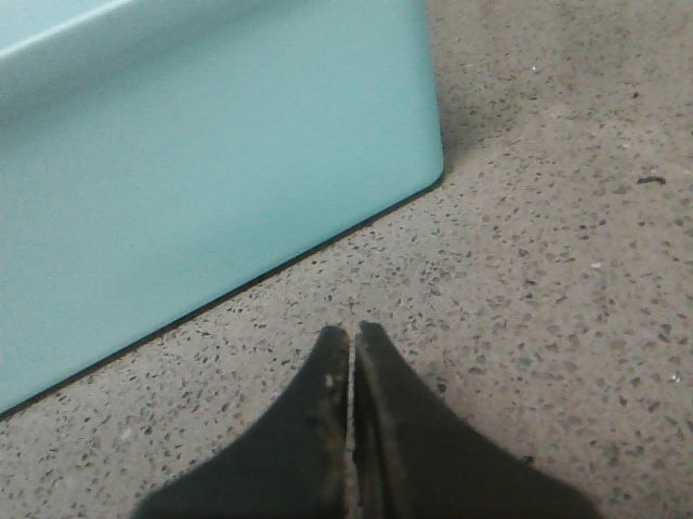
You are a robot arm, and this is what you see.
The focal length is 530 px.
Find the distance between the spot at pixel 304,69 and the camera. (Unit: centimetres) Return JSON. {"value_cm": 16}
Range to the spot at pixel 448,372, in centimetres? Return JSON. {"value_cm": 15}
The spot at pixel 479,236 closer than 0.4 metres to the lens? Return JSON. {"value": true}
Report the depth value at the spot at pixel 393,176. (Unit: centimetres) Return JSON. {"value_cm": 20}
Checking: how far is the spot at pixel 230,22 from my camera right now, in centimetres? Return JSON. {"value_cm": 14}
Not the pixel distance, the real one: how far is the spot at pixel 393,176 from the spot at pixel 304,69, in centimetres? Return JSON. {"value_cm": 6}
